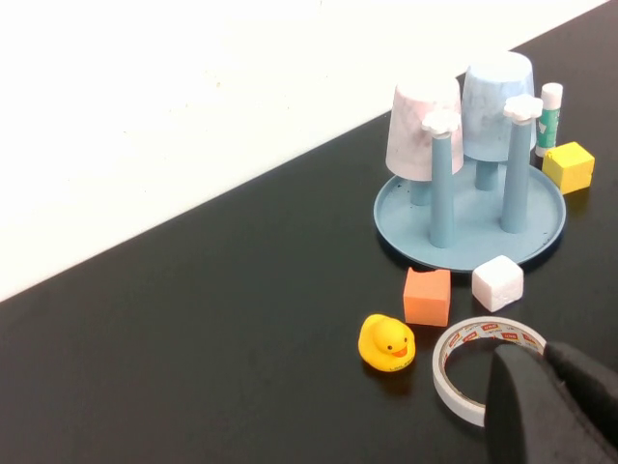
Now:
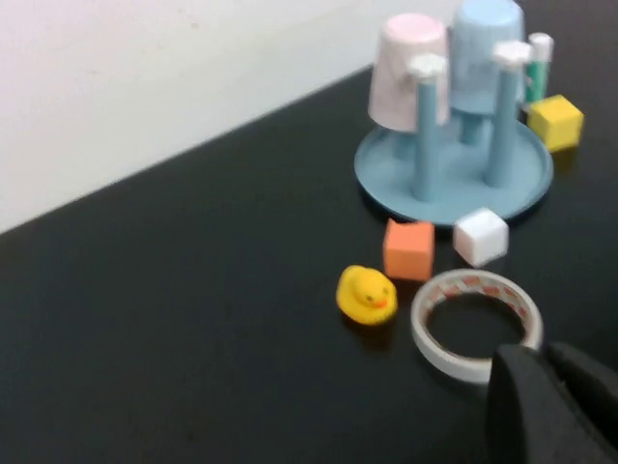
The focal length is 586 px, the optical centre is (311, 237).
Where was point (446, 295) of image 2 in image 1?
[465, 341]
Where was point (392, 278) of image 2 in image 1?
[412, 326]
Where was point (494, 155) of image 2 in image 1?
[509, 202]
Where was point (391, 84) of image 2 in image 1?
[406, 138]
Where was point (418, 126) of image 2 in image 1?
[434, 177]
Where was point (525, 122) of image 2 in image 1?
[540, 167]
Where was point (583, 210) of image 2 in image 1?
[598, 255]
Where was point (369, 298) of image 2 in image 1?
[389, 347]
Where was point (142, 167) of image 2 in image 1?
[170, 217]
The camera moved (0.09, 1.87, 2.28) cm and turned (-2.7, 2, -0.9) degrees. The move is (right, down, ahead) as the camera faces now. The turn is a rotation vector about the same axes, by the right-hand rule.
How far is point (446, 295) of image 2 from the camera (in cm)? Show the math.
Match in image 1: (465, 341)
Lens distortion: small
Corrected for the turn = (465, 341) rotated by (2.7, -2, 0.9) degrees = (441, 314)
Disparity in y = 314 - 295 = 19 px
Pixels from centre = 314 - 237 = 77 px
Depth = (focal length * move down - pixels from centre * move ahead) / disparity = (586 * 1.87 - 77 * 2.28) / 19 = (1095.82 - 175.56) / 19 = 920.26 / 19 = 48.4 cm
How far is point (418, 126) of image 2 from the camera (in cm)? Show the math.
Match in image 1: (434, 177)
Lens distortion: small
Corrected for the turn = (434, 177) rotated by (2.7, -2, 0.9) degrees = (415, 151)
Disparity in y = 151 - 126 = 25 px
Pixels from centre = 151 - 237 = -86 px
Depth = (focal length * move down - pixels from centre * move ahead) / disparity = (586 * 1.87 - (-86) * 2.28) / 25 = (1095.82 - (-196.08)) / 25 = 1291.9 / 25 = 51.7 cm
